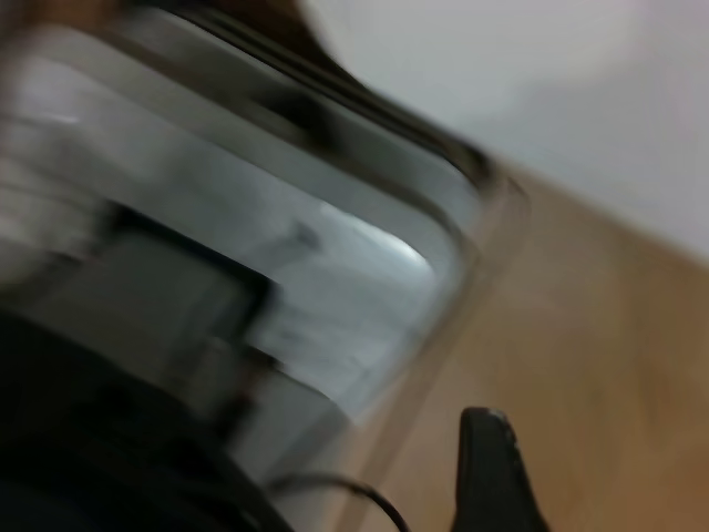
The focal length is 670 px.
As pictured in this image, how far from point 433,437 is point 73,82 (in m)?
0.29

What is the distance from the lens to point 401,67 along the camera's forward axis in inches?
12.14

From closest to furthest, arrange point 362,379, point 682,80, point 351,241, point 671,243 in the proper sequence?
point 682,80 → point 671,243 → point 351,241 → point 362,379

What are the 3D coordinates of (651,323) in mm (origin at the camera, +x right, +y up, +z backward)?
(155, -26, -348)

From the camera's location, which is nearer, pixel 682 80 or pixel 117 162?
pixel 682 80

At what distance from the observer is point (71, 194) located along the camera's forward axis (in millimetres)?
381

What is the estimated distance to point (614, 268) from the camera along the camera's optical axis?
0.34 meters

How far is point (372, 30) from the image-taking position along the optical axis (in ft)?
1.00

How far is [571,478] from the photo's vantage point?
1.337ft

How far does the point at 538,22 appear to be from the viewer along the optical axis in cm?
28.6

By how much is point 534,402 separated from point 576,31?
0.20 metres

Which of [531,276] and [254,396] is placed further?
[254,396]

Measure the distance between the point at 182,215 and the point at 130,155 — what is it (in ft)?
0.14

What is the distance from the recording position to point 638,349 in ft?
1.17

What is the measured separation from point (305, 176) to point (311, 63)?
0.06 metres

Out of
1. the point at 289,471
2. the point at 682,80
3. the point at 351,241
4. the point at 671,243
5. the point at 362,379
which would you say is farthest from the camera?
the point at 289,471

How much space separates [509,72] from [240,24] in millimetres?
128

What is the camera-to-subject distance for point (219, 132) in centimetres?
34.4

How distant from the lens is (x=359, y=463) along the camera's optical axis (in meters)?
0.44

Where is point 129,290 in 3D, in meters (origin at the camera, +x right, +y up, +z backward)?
(-0.131, -0.012, -0.404)

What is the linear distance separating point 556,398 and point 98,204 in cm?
28.1

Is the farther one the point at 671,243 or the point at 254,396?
the point at 254,396

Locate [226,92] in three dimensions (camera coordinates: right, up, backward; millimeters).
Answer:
(-61, 90, -338)
